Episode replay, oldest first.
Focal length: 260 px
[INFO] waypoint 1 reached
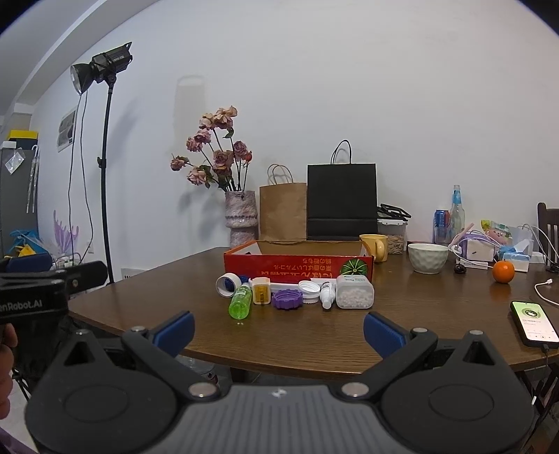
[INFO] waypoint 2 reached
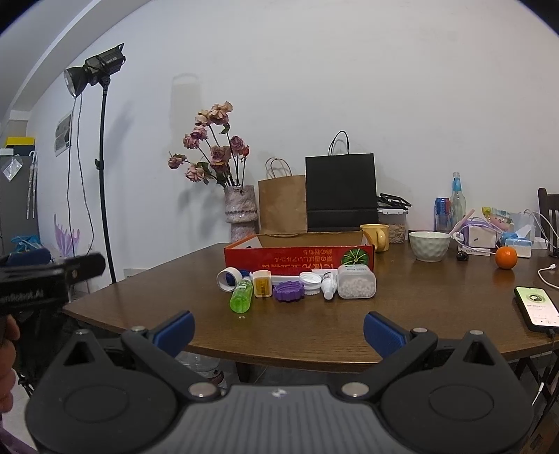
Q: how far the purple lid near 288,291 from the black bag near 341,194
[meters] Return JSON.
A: {"answer_m": 0.565}
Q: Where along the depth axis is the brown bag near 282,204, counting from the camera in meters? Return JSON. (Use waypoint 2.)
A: {"answer_m": 1.009}
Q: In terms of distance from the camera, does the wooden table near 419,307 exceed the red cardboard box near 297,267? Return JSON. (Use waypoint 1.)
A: {"answer": false}
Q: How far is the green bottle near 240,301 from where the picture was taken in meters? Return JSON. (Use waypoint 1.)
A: {"answer_m": 0.408}
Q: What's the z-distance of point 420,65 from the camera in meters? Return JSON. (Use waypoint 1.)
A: {"answer_m": 0.783}
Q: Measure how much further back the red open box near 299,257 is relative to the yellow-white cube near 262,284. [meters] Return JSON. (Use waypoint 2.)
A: {"answer_m": 0.088}
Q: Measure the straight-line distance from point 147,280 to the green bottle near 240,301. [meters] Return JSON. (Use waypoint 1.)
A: {"answer_m": 0.369}
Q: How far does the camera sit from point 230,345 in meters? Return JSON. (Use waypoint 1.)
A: {"answer_m": 0.321}
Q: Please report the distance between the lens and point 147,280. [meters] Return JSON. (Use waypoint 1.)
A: {"answer_m": 0.633}
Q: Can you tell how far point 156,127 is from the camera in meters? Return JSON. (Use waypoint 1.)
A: {"answer_m": 1.201}
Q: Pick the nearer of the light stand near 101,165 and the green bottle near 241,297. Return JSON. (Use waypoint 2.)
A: {"answer": "green bottle"}
